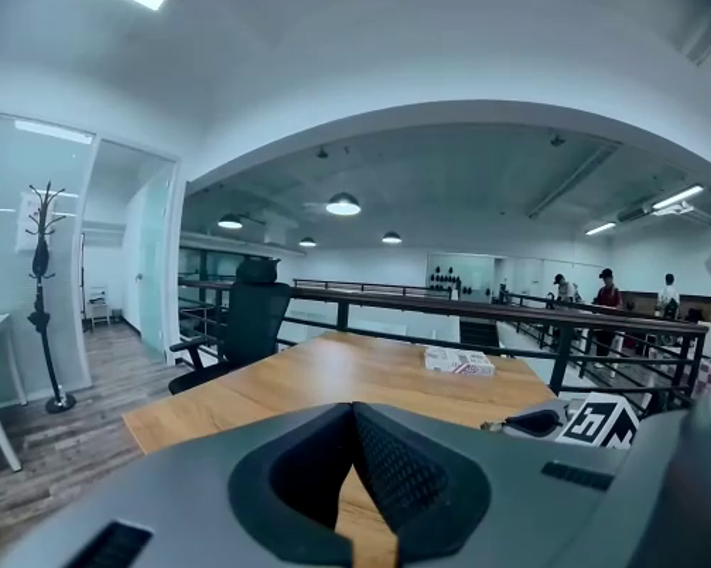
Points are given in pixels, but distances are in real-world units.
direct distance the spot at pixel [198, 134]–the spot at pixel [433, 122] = 2.94 m.
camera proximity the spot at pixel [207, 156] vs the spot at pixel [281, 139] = The spot at pixel [281, 139].
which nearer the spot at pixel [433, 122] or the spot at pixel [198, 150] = The spot at pixel [433, 122].
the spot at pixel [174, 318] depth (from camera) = 2.26 m.
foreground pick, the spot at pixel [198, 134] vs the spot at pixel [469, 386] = The spot at pixel [469, 386].
